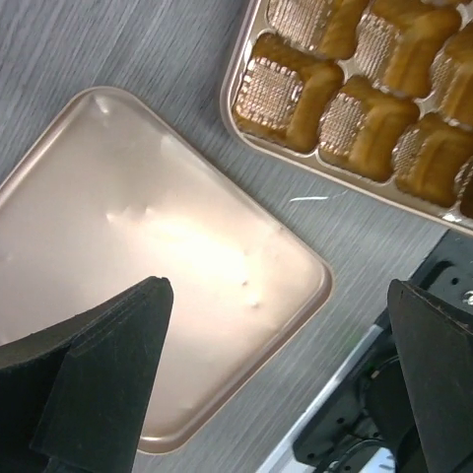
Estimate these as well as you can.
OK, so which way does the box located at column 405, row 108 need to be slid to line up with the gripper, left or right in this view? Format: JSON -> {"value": "left"}
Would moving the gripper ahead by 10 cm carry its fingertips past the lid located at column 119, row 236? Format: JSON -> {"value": true}
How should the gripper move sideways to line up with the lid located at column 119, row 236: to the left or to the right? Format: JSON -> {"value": "left"}
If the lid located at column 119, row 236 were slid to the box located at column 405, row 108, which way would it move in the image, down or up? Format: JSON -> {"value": "up"}
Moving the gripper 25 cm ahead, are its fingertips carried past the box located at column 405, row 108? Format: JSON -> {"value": true}
